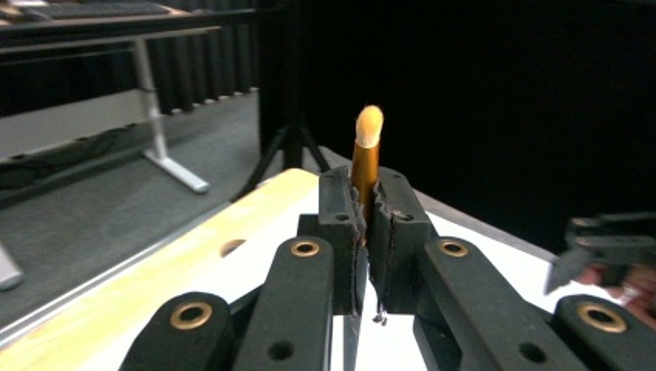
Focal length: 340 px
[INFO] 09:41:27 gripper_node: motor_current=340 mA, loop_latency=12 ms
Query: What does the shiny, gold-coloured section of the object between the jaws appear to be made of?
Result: It appears to be metal.
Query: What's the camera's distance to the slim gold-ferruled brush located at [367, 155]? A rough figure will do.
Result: 0.1 m
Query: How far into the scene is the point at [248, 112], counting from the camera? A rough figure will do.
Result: 2.5 m
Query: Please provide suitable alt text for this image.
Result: A brush is held upright between the jaws of a black gripper.
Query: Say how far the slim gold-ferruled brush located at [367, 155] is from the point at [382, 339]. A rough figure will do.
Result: 0.3 m
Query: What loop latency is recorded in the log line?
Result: The recorded loop latency is 12 ms.
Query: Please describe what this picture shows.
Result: The picture shows a black robotic gripper holding a small brush upright above a white and pale wood-coloured surface, with a grey floor and dark curtains in the background.
